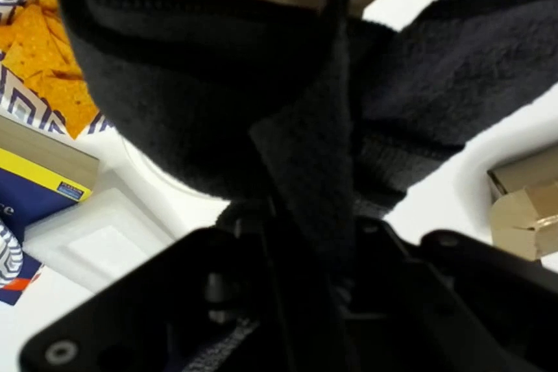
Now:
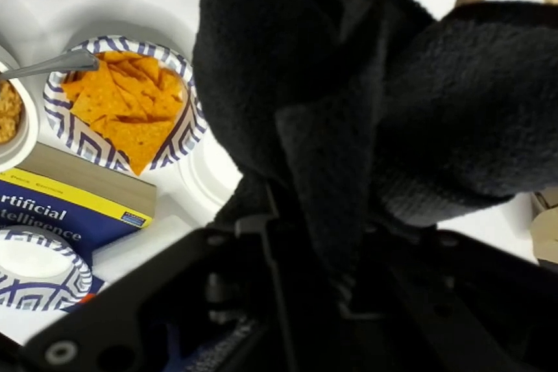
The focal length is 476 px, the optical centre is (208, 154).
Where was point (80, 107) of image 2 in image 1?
[13, 58]
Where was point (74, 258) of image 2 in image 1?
[1, 230]
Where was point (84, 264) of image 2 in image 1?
[13, 238]
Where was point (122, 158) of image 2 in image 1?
[58, 119]
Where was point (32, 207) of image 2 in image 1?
out of view
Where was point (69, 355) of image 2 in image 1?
on the gripper
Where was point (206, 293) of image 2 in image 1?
on the gripper
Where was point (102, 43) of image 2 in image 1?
out of view
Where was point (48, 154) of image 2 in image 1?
out of view
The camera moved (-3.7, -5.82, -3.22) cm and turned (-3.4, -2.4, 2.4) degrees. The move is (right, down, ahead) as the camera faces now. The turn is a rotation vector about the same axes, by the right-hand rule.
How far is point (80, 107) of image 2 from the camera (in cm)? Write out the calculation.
In image 1: (13, 58)
Lens distortion: small
Without the rotation = (13, 58) rotated by (3.4, 2.4, -2.4) degrees = (29, 38)
Parallax in y = 38 - 107 = -69 px
Pixels from centre = 38 - 154 = -116 px
Depth = (focal length * move down - pixels from centre * move ahead) / parallax = (476 * (-5.82) - (-116) * (-3.22)) / (-69) = (-2770.32 - 373.52) / (-69) = -3143.84 / (-69) = 45.6 cm
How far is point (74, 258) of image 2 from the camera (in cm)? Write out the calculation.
In image 1: (1, 230)
Lens distortion: small
Without the rotation = (1, 230) rotated by (3.4, 2.4, -2.4) degrees = (29, 208)
Parallax in y = 208 - 258 = -50 px
Pixels from centre = 208 - 154 = 54 px
Depth = (focal length * move down - pixels from centre * move ahead) / parallax = (476 * (-5.82) - 54 * (-3.22)) / (-50) = (-2770.32 - (-173.88)) / (-50) = -2596.44 / (-50) = 51.9 cm
